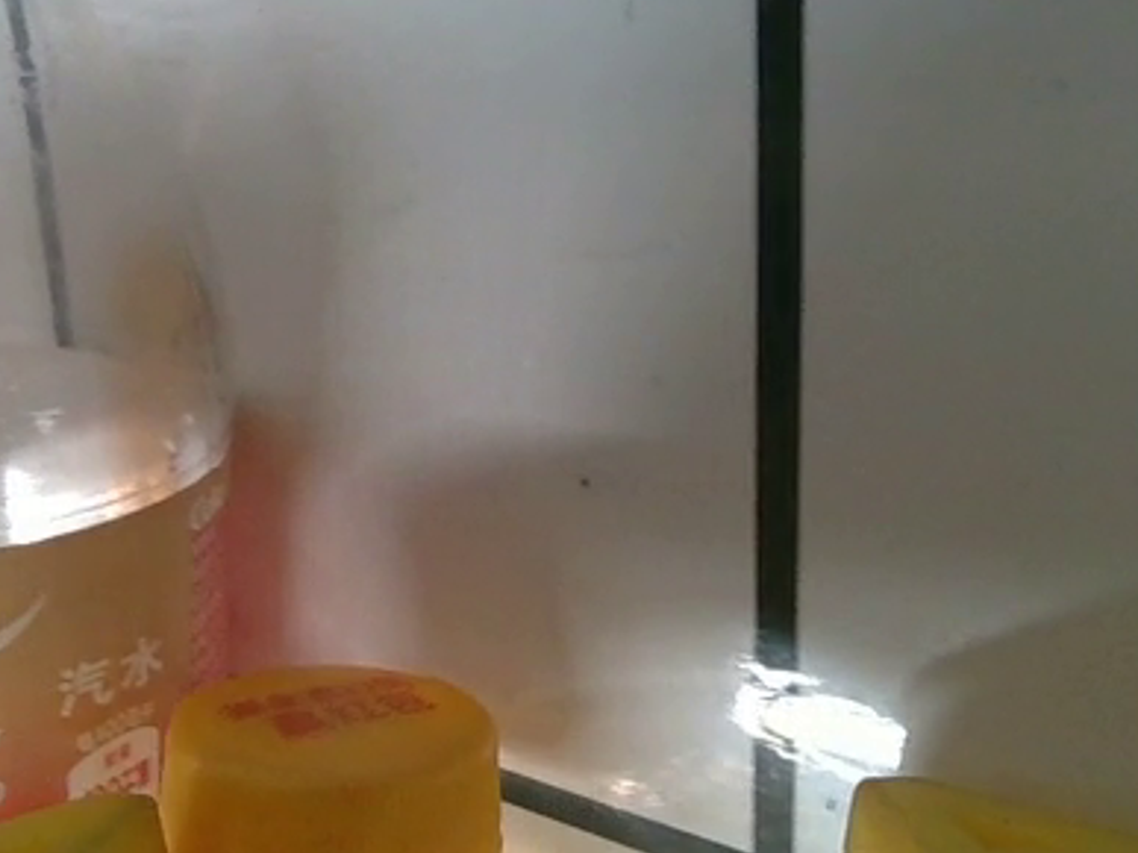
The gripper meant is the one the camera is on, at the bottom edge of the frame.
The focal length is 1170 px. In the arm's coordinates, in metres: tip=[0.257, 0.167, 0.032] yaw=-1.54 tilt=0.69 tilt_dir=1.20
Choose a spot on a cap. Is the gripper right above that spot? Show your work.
Cap: at (330, 819)
Going straight down, the gripper lands at: (501, 847)
Gap right in the image ~ -0.008 m
Gap up in the image ~ 0.005 m
Image right, in the arm's axes = (cos(yaw), sin(yaw)) = (cos(-1.54), sin(-1.54)) = (0.031, -1.000)
Image up, in the arm's axes = (-sin(yaw), cos(yaw)) = (1.000, 0.031)
Move = gap right * image right + gap up * image up = -0.008 * (0.031, -1.000) + 0.005 * (1.000, 0.031) = (0.005, 0.008) m
Target = tip + move = (0.257, 0.167) + (0.005, 0.008) = (0.262, 0.175) m
Distance to move = sqrt(0.005**2 + 0.008**2) = 0.009 m
Lined up (within 0.02 m)? 0.009 < 0.02, so yes
